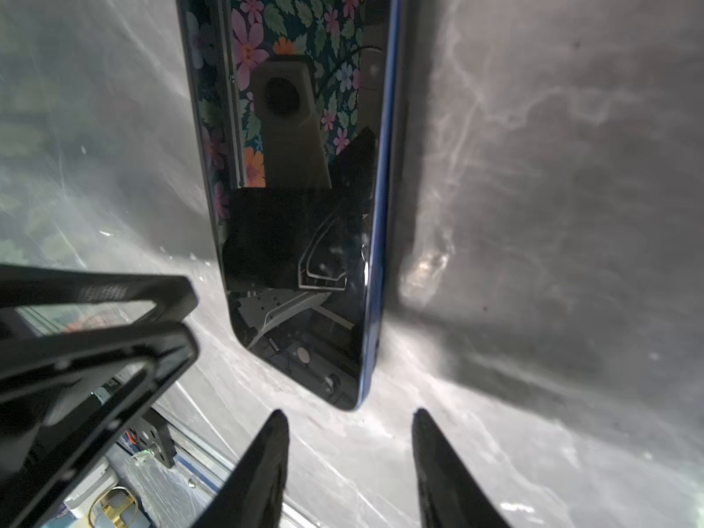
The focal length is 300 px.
Question: Please report the distance between the lens and the point at (458, 51). I need it in meters.
Answer: about 0.068 metres

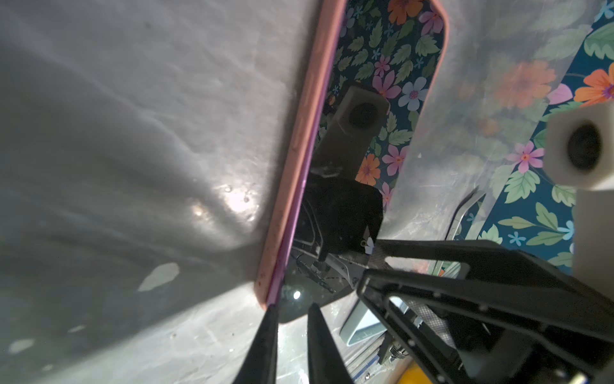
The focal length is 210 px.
Question: Please report the distance between the lens and the point at (230, 358). I need it in meters.
Answer: about 0.123 metres

